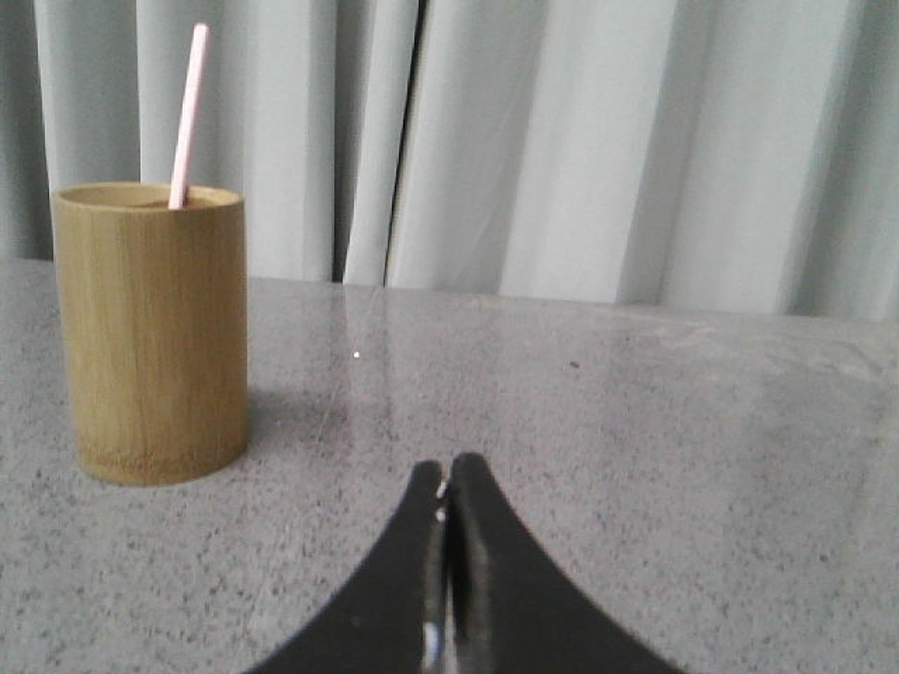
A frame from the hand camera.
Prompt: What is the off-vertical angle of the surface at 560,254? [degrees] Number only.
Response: 0

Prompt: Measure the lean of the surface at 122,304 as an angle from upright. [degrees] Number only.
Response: 1

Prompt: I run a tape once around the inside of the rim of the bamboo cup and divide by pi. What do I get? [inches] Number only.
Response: 3.1

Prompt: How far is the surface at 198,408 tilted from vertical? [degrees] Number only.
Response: 3

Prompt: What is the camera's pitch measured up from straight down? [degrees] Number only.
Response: 71

